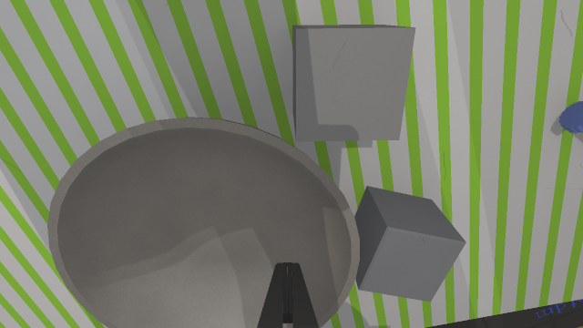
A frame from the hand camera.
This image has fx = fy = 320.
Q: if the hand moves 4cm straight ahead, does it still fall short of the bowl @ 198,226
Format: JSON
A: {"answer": false}
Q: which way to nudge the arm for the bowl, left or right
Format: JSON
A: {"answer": "left"}
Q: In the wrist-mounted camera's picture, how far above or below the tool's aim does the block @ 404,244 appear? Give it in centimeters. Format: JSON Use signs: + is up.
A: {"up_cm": 1.2}
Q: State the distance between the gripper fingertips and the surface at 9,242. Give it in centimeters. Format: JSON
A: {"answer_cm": 12.6}
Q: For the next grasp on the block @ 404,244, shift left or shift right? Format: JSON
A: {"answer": "right"}
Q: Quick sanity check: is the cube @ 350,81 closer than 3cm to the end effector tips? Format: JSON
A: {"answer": false}
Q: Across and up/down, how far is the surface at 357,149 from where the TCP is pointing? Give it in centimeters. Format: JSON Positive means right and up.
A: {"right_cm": 2.8, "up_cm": 3.5}
